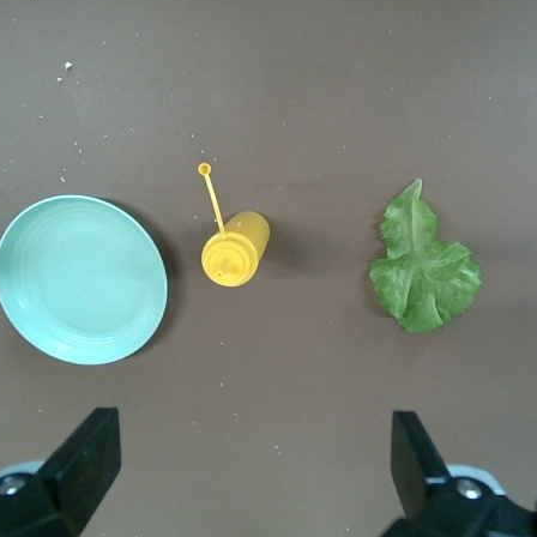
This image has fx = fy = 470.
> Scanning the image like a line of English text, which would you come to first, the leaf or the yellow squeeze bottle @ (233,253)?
The yellow squeeze bottle
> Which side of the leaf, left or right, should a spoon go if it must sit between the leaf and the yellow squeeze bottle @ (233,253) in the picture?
Left
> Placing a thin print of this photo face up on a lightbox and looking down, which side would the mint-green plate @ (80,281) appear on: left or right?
Left
